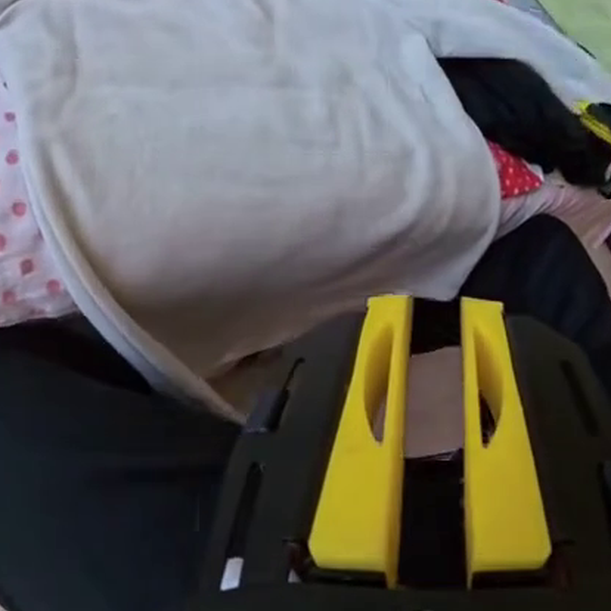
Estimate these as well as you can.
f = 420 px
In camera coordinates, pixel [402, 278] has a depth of 51.2 centimetres.
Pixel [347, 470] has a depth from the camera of 7.5 centimetres.
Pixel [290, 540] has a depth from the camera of 6.6 centimetres.
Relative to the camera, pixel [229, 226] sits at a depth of 31.4 centimetres.
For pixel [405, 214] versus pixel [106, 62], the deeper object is pixel [405, 214].
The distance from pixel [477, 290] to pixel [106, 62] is 54.9 centimetres.
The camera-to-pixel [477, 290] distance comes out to 59.5 centimetres.
